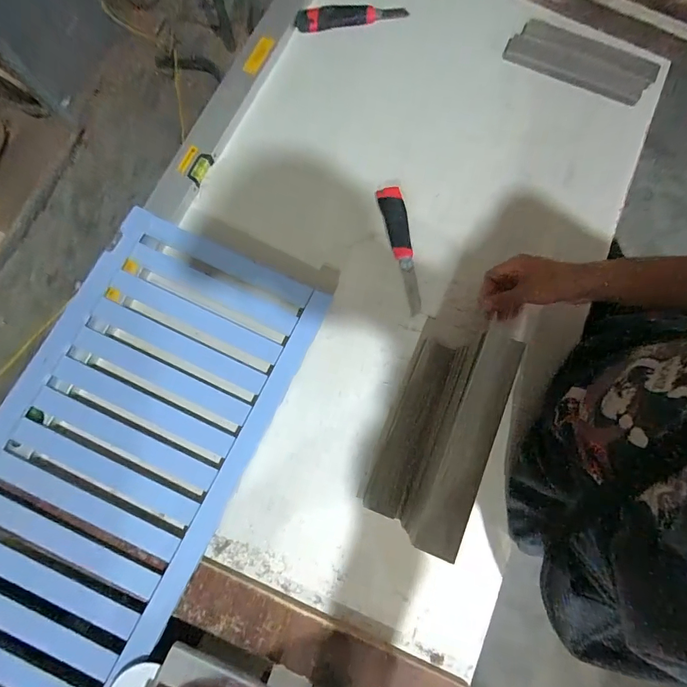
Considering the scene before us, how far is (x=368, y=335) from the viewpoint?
1.965ft

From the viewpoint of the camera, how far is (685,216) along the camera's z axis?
1.415 m

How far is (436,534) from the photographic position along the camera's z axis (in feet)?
1.316

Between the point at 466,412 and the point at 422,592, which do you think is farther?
the point at 422,592

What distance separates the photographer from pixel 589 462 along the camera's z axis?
38.2 cm

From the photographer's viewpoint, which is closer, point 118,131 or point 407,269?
point 407,269

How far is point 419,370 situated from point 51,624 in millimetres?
556

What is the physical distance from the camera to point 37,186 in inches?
62.38

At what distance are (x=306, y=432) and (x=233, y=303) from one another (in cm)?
21.7

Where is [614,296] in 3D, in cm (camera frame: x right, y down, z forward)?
(32.3, -5.5, 45.6)

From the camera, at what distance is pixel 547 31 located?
693 millimetres

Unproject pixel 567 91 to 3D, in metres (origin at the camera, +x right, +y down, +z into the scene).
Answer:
(0.396, -0.443, 0.683)

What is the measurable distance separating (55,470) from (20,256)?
1.423 m

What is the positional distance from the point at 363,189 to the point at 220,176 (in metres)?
0.225

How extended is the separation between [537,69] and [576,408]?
0.619m

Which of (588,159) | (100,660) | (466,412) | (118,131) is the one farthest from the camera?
(118,131)

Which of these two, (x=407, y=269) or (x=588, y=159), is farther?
(x=588, y=159)

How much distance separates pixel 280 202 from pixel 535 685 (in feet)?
5.032

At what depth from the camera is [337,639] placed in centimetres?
50.8

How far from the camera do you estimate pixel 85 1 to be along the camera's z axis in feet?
4.724

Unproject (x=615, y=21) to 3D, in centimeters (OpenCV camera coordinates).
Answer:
(47.1, -55.5, 66.6)

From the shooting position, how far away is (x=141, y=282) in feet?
1.965

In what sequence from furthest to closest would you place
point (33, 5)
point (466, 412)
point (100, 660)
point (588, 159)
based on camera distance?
point (33, 5), point (588, 159), point (100, 660), point (466, 412)
